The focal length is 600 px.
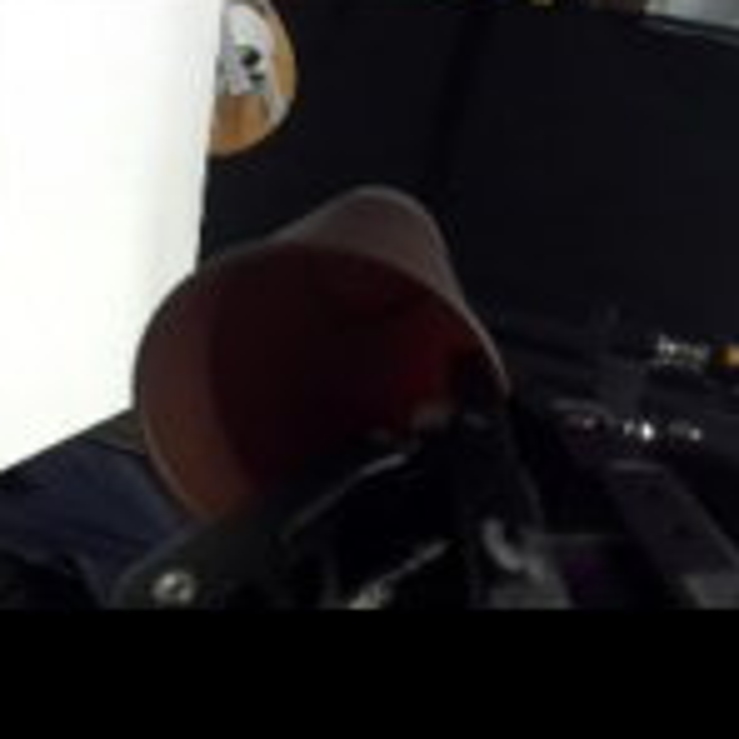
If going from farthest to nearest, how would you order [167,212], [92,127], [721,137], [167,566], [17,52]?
1. [721,137]
2. [167,212]
3. [92,127]
4. [17,52]
5. [167,566]

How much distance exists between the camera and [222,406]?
0.17 m

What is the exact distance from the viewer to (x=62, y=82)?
42.7 centimetres

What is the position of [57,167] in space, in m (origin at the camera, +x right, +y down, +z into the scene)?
(-0.235, -0.153, 0.447)

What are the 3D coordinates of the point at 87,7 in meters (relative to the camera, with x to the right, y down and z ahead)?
(-0.209, -0.268, 0.426)

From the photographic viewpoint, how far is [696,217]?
2.737 ft

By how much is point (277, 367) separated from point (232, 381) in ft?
0.07

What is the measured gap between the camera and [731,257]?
2.726 ft

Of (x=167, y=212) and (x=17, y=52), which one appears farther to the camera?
(x=167, y=212)

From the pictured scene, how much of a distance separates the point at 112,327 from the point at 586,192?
26.53 inches

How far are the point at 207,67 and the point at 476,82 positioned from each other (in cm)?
47.3

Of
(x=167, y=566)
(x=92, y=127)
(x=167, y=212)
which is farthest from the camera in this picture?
(x=167, y=212)

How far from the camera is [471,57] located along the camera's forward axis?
880 mm

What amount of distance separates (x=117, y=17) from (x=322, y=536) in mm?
503

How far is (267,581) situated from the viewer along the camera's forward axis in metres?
0.09

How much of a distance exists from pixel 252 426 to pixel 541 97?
86.2 centimetres

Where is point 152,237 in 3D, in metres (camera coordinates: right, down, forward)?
(-0.205, -0.126, 0.567)

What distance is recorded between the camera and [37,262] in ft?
1.50

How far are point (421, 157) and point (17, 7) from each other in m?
0.63

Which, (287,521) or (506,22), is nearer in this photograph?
(287,521)

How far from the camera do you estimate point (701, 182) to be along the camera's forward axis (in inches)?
32.59

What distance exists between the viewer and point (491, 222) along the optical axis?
35.40 inches
